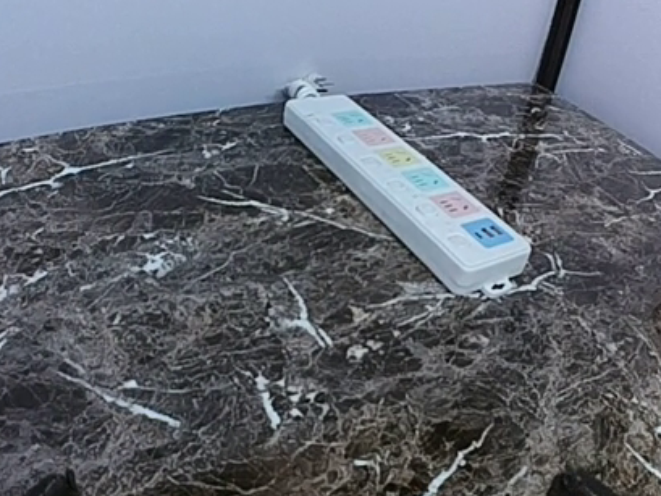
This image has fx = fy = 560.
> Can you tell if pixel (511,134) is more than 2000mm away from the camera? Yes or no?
no
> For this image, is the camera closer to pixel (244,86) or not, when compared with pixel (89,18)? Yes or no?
no
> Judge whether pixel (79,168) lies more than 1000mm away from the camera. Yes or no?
no
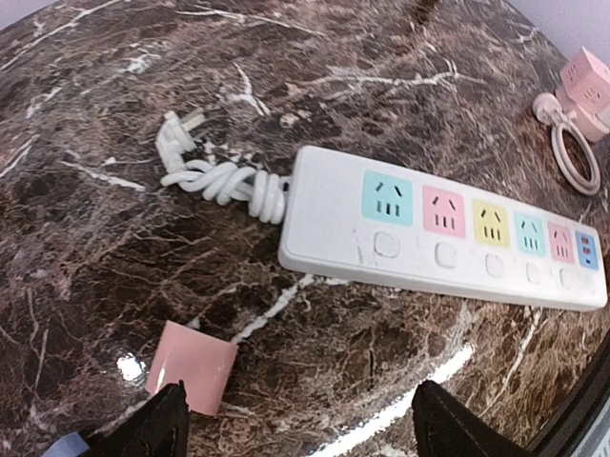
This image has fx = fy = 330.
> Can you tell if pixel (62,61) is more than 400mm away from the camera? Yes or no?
no
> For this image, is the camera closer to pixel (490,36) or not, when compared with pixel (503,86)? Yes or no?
no
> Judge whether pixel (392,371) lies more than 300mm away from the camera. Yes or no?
no
